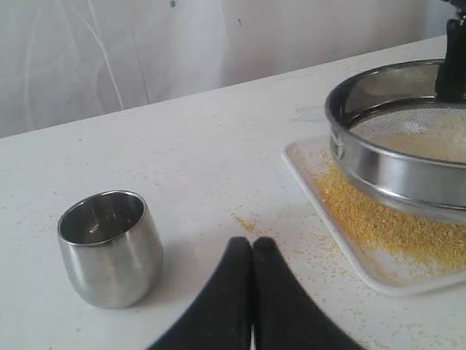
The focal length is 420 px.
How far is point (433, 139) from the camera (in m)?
0.41
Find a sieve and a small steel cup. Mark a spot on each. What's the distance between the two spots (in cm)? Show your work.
Sieve: pixel (426, 179), depth ≈ 29.1 cm
Small steel cup: pixel (110, 248), depth ≈ 30.7 cm
Difference across the image ≈ 23.0 cm
Depth difference = 30.7 − 29.1 = 1.6 cm
Total distance = √(difference across the image² + depth difference²) = √(23.0² + 1.6²) = 23.1 cm
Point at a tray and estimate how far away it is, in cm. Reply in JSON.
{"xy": [316, 196], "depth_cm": 44.1}
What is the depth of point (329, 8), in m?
0.82
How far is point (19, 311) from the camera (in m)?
0.35
